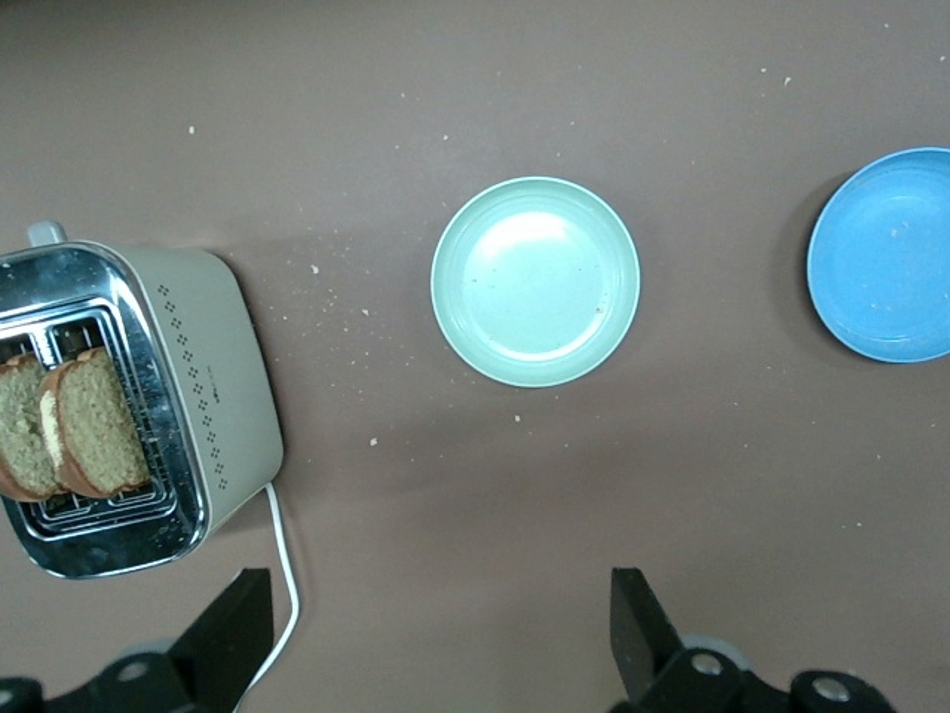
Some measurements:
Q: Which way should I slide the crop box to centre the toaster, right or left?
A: Left.
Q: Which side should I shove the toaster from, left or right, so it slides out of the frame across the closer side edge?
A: Right.
